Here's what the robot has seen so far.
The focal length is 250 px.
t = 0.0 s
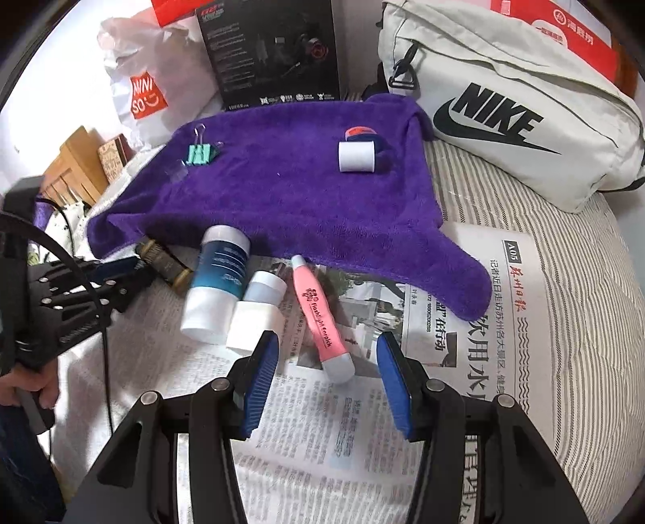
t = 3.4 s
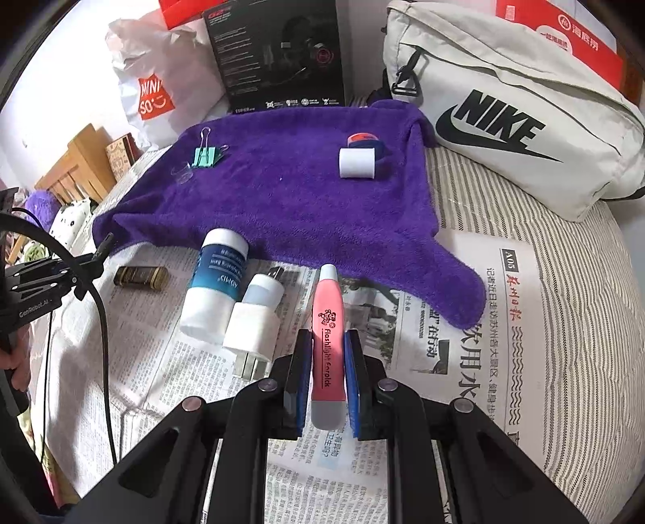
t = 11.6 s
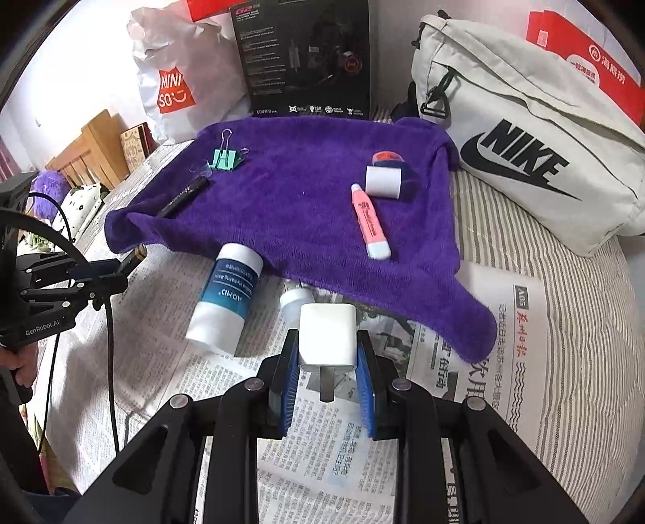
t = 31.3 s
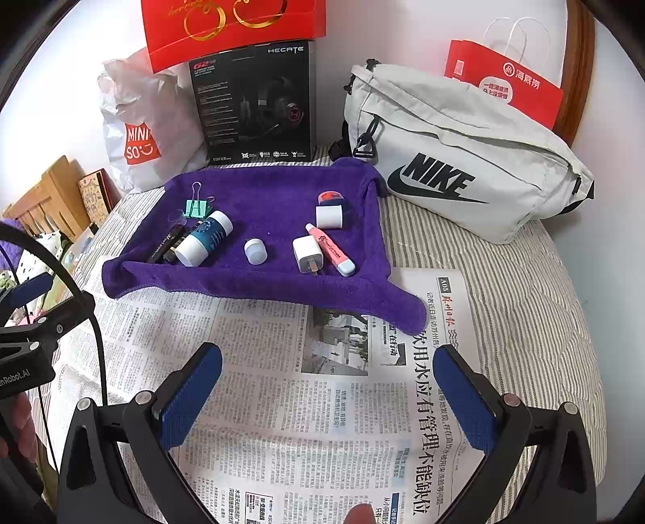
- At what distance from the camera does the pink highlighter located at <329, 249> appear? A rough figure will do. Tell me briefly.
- Roughly 0.27 metres from the viewpoint.
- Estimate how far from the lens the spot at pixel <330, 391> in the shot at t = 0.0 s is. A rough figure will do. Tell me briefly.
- Approximately 0.13 metres.
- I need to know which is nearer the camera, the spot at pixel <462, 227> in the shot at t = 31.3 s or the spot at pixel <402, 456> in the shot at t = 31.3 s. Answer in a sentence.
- It's the spot at pixel <402, 456> in the shot at t = 31.3 s.
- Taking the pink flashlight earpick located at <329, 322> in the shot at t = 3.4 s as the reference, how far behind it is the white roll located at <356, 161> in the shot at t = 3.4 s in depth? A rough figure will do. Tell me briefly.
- By about 0.08 metres.
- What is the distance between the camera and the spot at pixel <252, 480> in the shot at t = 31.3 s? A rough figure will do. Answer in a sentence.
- It's roughly 0.14 metres from the lens.
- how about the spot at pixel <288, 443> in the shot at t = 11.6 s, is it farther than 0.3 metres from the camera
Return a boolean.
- false
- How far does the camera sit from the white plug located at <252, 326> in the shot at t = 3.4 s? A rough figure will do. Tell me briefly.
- 0.13 metres.
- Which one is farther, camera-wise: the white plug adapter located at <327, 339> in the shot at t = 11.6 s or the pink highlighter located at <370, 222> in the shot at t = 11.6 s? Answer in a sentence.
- The pink highlighter lies farther out.
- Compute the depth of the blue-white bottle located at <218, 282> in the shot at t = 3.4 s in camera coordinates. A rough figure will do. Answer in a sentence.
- I'd estimate 0.14 metres.
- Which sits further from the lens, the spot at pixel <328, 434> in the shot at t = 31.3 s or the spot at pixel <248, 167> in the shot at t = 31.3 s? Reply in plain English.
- the spot at pixel <248, 167> in the shot at t = 31.3 s
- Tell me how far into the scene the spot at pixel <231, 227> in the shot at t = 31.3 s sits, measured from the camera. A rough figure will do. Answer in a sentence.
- The spot at pixel <231, 227> in the shot at t = 31.3 s sits about 0.29 metres away.
